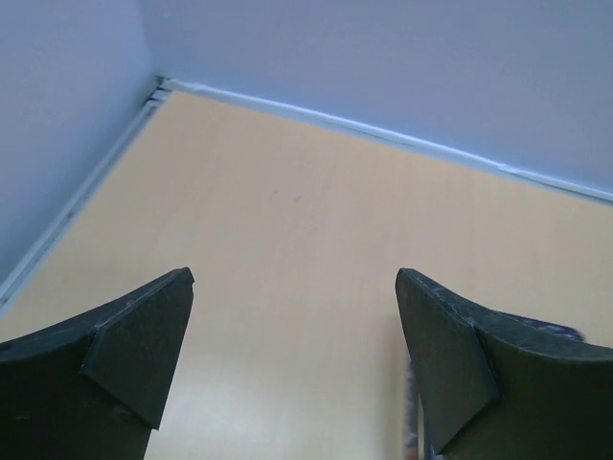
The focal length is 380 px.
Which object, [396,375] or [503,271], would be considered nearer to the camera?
[396,375]

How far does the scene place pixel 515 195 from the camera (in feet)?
1.911

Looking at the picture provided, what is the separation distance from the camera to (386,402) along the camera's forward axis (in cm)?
38.2

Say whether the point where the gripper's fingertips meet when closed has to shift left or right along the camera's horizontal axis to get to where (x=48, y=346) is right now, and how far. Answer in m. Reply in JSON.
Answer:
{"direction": "left", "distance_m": 0.047}

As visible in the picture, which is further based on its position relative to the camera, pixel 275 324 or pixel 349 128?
pixel 349 128

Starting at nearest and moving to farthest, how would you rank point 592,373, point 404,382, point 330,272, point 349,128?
point 592,373
point 404,382
point 330,272
point 349,128

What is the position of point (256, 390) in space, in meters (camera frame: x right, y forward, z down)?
(-0.053, 0.372, 0.154)

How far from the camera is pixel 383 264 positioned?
1.562 ft

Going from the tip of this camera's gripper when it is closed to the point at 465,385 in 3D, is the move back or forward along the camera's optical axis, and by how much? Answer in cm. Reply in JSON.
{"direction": "back", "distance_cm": 6.2}

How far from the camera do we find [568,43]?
46.4cm

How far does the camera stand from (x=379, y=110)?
605mm

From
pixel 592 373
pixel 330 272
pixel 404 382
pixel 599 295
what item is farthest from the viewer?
pixel 599 295

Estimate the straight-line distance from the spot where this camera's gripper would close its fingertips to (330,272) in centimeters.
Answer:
31.3

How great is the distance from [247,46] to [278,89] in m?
0.081

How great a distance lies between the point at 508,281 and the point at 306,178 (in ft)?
1.002

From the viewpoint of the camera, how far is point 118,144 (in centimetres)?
54.8

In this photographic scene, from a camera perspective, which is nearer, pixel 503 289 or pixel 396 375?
pixel 396 375

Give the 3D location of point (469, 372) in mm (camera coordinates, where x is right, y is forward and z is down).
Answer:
(37, 85, 31)

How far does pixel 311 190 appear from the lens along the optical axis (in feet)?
1.743

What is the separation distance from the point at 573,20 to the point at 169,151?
0.542 metres

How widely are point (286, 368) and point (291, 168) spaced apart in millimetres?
287

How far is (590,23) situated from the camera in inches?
17.41

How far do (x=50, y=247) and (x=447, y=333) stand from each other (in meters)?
0.479

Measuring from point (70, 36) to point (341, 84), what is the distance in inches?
14.32

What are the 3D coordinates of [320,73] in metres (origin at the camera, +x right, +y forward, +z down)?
(0.017, 0.578, -0.251)

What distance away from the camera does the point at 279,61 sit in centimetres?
57.8

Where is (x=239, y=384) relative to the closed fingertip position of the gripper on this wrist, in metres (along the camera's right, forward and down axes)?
(-0.063, 0.223, 0.133)
